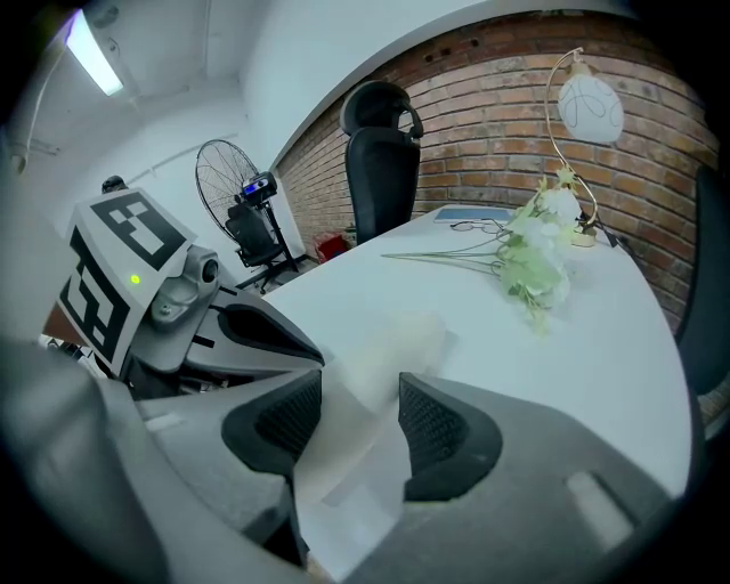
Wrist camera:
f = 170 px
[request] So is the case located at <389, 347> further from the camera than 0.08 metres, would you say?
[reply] Yes
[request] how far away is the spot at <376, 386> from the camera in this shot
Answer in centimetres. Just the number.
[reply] 13.8
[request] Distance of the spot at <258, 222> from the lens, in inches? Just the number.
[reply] 80.9
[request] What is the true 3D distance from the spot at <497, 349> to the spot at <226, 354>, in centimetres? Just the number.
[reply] 21.4
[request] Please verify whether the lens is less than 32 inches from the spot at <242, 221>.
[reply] No
